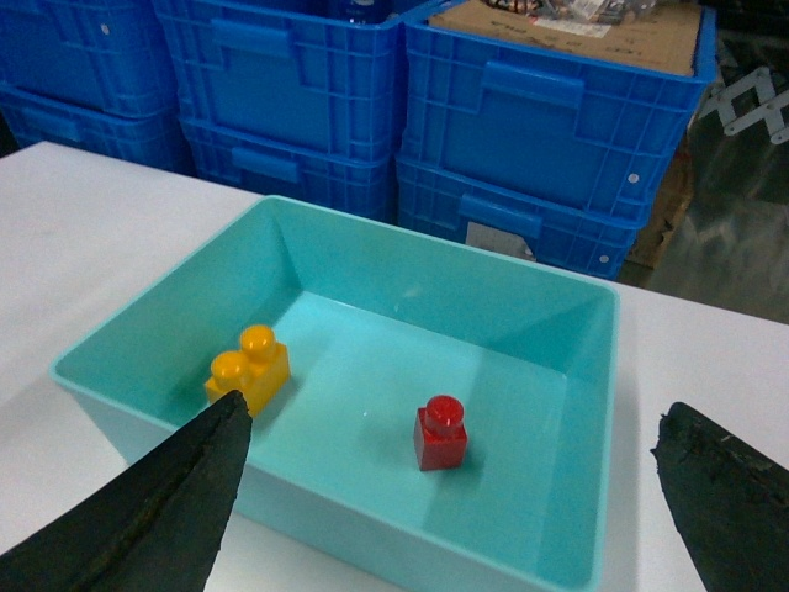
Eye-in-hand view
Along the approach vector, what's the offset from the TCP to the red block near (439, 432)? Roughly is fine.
17 centimeters
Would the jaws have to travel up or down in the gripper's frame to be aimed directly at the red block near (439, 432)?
down
